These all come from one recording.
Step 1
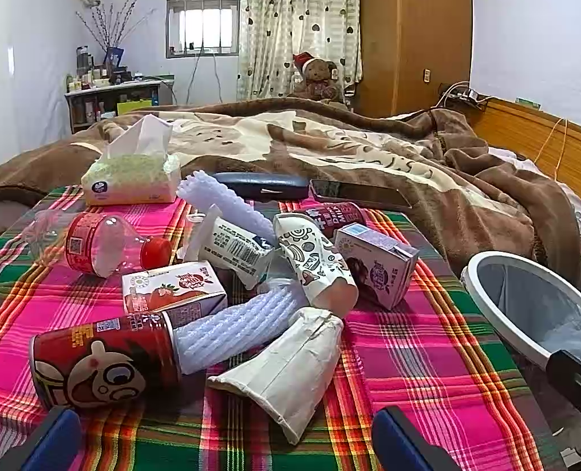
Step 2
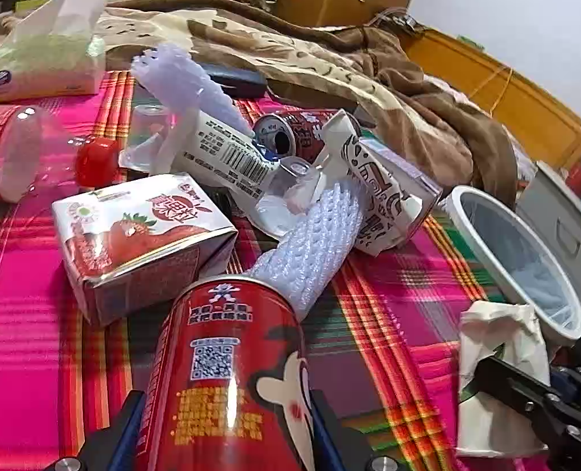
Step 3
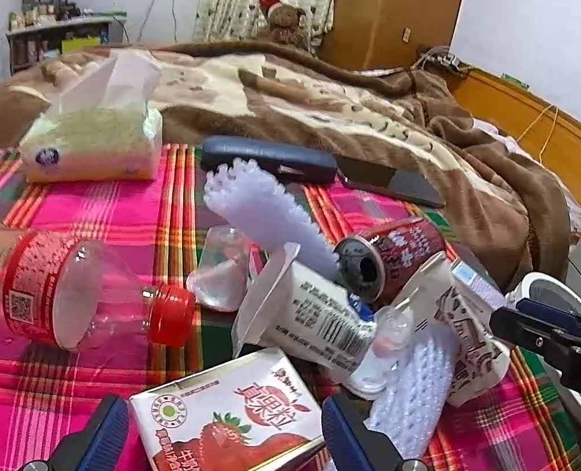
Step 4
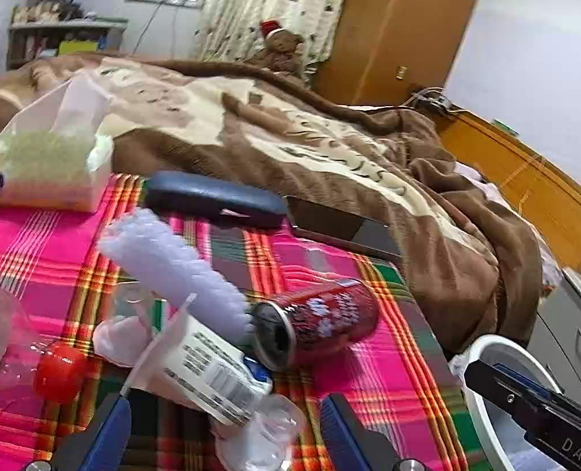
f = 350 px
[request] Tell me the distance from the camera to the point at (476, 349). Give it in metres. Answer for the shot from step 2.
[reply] 0.170
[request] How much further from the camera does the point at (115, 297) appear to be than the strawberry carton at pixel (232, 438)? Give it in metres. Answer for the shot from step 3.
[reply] 0.034
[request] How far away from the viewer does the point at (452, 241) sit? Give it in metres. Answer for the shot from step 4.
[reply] 0.785
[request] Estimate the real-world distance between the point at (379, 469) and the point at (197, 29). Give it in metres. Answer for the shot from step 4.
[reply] 2.660
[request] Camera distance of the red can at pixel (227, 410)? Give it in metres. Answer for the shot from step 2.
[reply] 0.076
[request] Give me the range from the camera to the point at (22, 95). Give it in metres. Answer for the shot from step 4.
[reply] 0.552
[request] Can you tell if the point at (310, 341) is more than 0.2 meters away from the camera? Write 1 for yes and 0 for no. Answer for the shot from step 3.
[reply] 0
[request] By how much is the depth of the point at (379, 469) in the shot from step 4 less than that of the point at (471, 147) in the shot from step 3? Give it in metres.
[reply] 0.951
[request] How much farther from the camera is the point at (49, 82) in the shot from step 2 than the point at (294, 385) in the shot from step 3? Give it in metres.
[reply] 0.136
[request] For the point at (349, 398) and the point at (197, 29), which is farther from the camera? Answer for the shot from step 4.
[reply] point at (197, 29)
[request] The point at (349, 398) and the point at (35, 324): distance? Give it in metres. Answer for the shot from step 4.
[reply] 0.221
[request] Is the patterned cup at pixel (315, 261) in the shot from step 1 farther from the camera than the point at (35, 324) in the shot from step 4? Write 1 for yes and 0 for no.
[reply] 1
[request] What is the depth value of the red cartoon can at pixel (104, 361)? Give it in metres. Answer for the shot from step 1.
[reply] 0.159
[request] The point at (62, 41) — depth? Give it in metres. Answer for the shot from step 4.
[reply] 1.665
